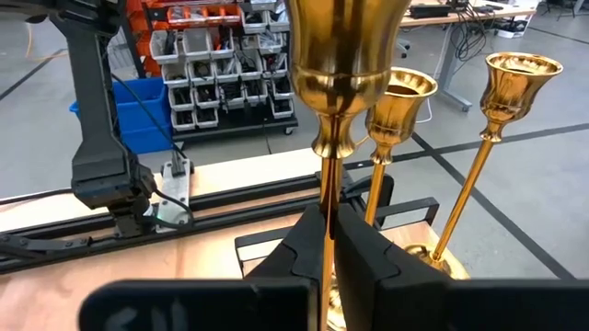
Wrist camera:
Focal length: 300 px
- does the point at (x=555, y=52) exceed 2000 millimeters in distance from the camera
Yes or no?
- yes
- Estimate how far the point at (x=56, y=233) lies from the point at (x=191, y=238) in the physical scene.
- Somewhere around 219 millimeters.
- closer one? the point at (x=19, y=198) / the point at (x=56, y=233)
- Should be the point at (x=56, y=233).
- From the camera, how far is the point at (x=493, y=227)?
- 1594 millimeters.
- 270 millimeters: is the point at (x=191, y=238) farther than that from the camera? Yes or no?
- yes
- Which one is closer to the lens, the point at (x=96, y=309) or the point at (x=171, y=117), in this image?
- That would be the point at (x=96, y=309).
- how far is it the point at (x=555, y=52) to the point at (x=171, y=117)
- Approximately 4553 millimeters.
